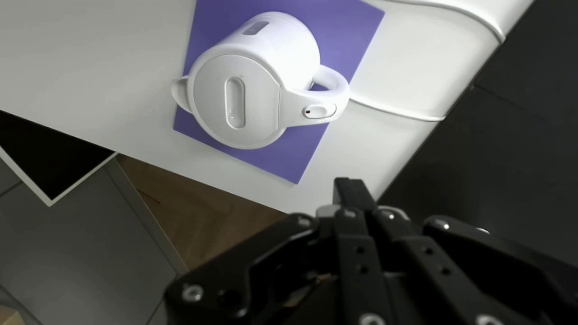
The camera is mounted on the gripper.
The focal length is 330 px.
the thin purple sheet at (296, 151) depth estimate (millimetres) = 590
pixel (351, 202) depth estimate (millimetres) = 139
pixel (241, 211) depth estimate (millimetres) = 1794
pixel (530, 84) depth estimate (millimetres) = 447
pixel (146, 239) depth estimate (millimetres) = 1822
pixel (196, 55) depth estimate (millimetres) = 537
